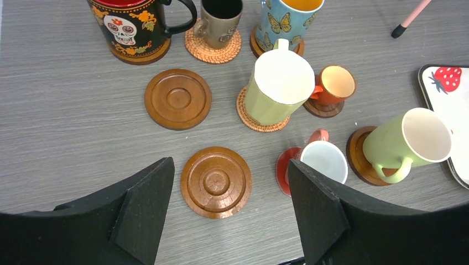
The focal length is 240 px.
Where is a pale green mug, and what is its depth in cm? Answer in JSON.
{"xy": [419, 131], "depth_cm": 37.1}
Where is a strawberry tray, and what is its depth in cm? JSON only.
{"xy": [443, 79], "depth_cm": 51.5}
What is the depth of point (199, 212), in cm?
34.6
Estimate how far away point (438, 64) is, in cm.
53.6
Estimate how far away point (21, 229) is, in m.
0.046
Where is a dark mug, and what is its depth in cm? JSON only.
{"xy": [137, 32], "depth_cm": 35.0}
